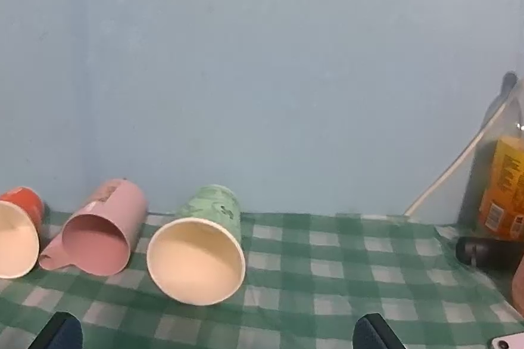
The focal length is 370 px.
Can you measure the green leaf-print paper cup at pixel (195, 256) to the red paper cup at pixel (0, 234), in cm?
23.1
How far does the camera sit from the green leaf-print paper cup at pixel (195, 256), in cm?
35.8
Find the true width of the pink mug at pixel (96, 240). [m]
0.073
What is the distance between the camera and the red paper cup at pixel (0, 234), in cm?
37.2
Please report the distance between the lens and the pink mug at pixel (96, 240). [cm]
38.8
